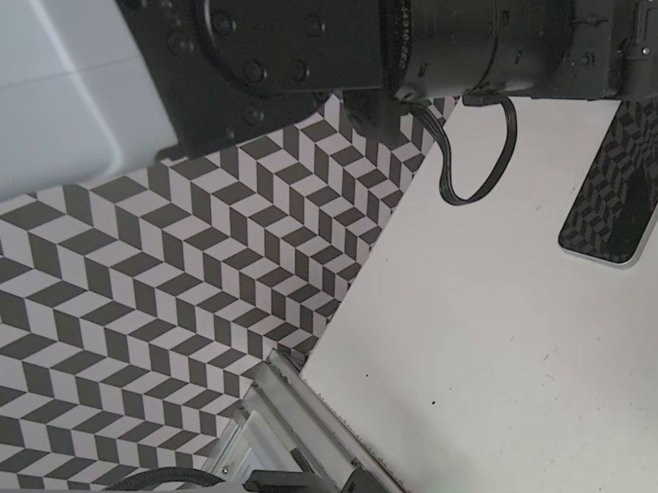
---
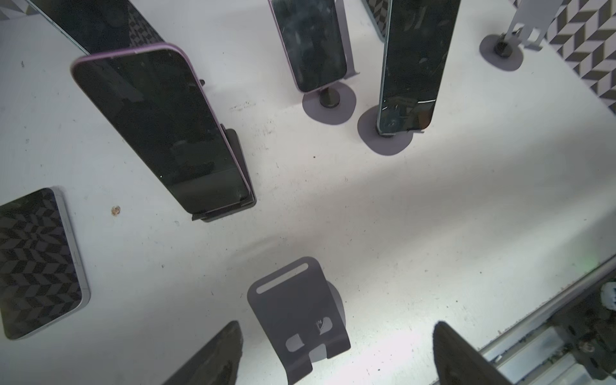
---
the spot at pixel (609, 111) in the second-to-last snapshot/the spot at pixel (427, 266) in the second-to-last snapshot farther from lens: The spot at pixel (427, 266) in the second-to-last snapshot
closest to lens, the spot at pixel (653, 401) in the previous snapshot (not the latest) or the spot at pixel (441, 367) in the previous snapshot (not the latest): The spot at pixel (653, 401) in the previous snapshot (not the latest)
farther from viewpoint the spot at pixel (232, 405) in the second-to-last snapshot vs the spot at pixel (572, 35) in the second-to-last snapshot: The spot at pixel (232, 405) in the second-to-last snapshot
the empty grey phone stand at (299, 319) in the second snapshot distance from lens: 17.7 cm
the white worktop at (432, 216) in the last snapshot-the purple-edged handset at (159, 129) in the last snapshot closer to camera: The purple-edged handset
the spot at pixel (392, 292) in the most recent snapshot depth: 26.7 cm
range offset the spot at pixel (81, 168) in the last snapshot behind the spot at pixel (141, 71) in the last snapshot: 13.0 cm
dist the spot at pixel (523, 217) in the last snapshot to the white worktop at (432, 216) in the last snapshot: 13.7 cm
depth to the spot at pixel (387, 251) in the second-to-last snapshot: 54.1 cm
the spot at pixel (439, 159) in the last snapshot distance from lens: 33.4 cm
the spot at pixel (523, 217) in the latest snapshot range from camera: 31.5 cm
